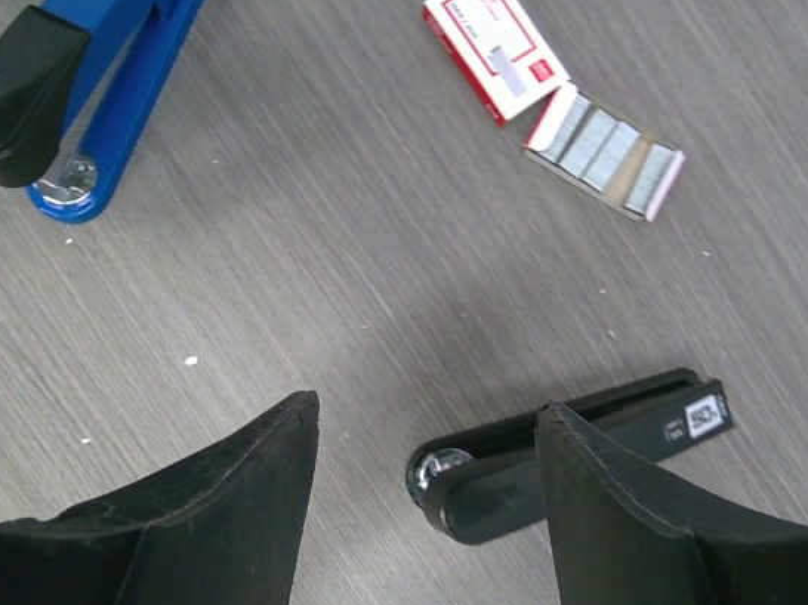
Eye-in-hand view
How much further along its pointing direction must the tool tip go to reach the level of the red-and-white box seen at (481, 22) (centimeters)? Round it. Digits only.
21
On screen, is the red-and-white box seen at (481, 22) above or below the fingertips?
above
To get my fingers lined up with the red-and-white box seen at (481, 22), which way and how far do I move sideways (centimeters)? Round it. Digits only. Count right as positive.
2
